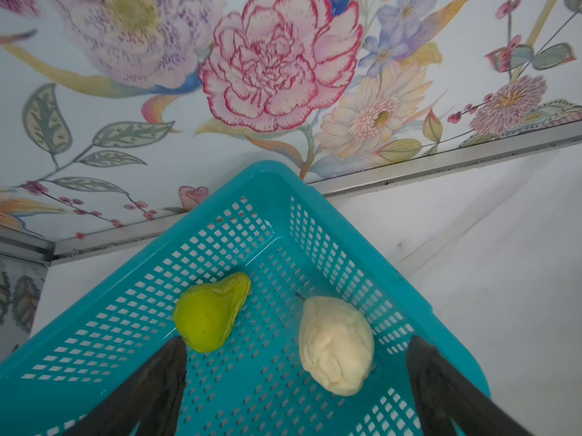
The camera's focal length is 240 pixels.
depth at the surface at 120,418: 0.064 meters
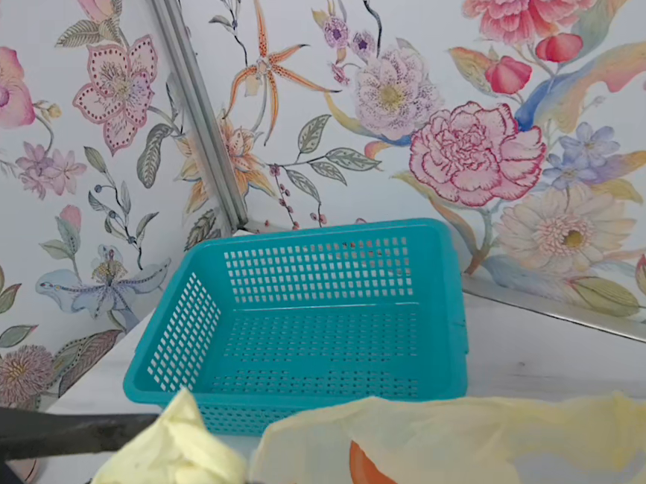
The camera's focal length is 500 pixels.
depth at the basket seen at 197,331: 0.668 meters
